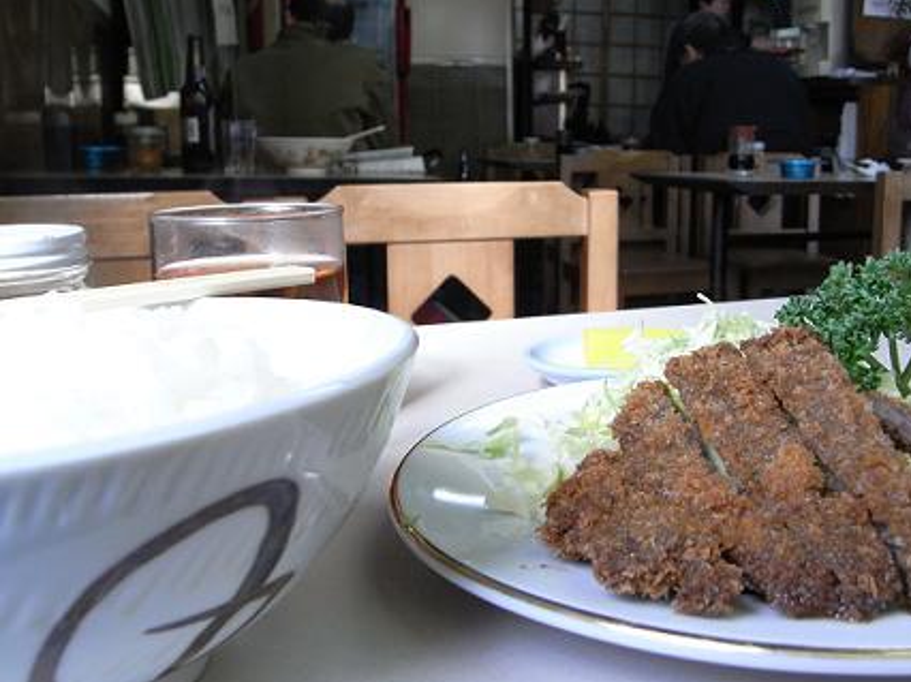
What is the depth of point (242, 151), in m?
3.56
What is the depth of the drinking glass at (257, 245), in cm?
75.2
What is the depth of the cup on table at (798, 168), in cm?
376.8
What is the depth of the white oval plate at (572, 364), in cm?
92.5
